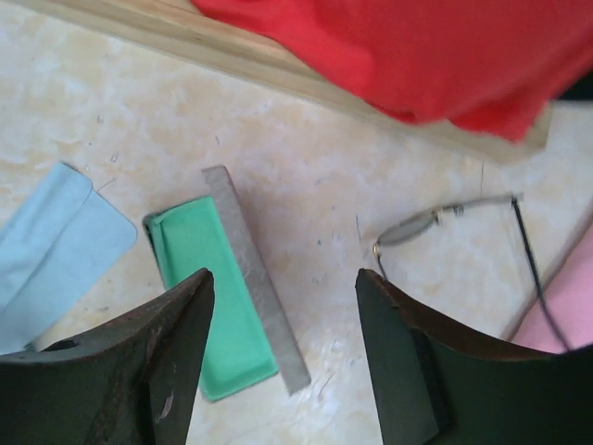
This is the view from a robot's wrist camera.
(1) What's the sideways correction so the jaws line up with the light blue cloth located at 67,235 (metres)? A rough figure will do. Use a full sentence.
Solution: The lateral shift required before the jaws line up with the light blue cloth located at 67,235 is 0.19 m to the left.
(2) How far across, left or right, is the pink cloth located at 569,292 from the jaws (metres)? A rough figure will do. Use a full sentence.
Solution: The horizontal offset in the image from the tool tip to the pink cloth located at 569,292 is 0.25 m to the right.
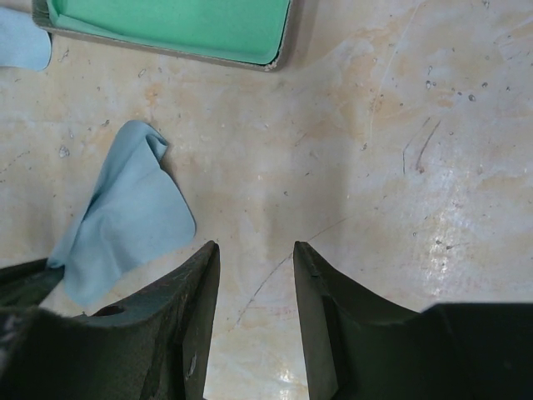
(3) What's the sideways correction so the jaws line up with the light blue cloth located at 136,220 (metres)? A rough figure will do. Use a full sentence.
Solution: The lateral shift required before the jaws line up with the light blue cloth located at 136,220 is 0.09 m to the left.
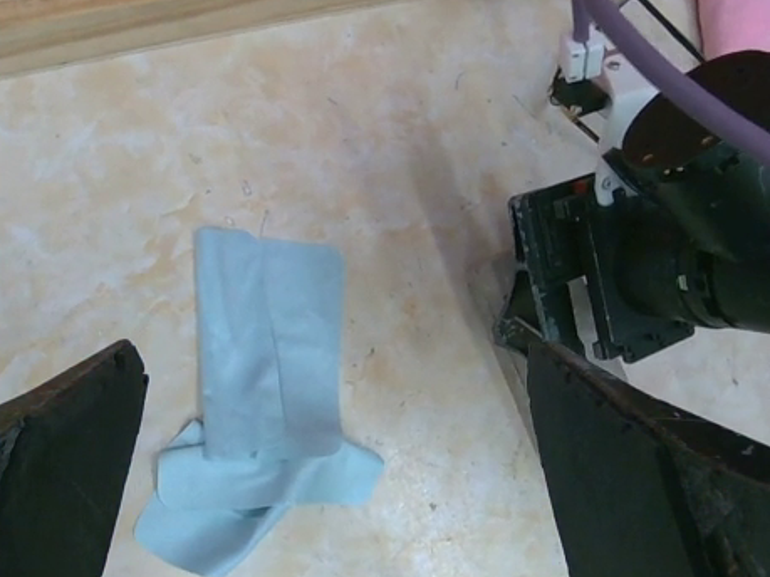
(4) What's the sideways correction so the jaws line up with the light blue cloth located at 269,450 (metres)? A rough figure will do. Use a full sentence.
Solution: The lateral shift required before the jaws line up with the light blue cloth located at 269,450 is 0.04 m to the left.
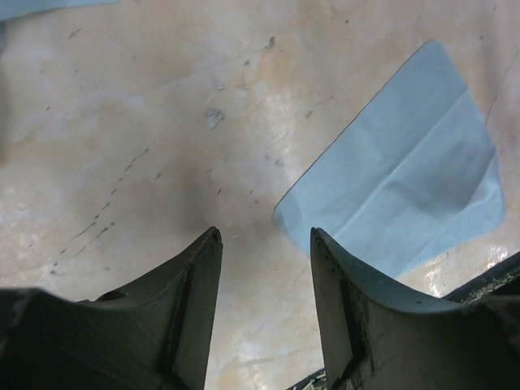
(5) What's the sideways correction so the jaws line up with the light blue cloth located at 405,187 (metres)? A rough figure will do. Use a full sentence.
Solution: The lateral shift required before the jaws line up with the light blue cloth located at 405,187 is 0.08 m to the right.
